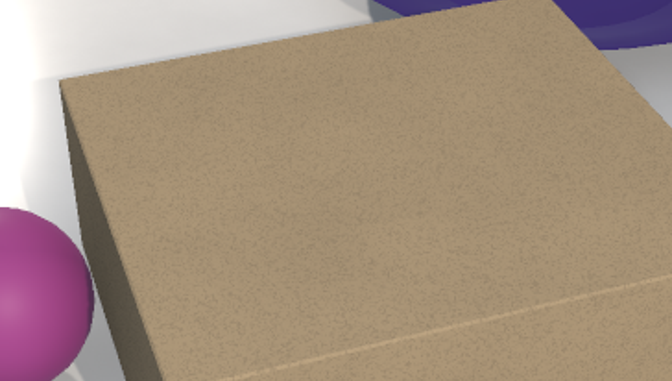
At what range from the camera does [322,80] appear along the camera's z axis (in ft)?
1.721

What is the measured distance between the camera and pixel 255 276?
0.435 metres

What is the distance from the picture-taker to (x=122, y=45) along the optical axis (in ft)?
2.292

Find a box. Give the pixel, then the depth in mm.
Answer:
(405, 270), 437 mm

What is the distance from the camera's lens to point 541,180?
475 mm

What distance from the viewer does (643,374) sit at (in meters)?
0.459

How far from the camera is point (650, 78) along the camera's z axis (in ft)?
2.207

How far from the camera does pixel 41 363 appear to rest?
476 mm

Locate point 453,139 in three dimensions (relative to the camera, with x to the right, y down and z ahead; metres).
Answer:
(0.040, -0.017, 0.494)

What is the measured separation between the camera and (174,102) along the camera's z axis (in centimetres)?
51.3
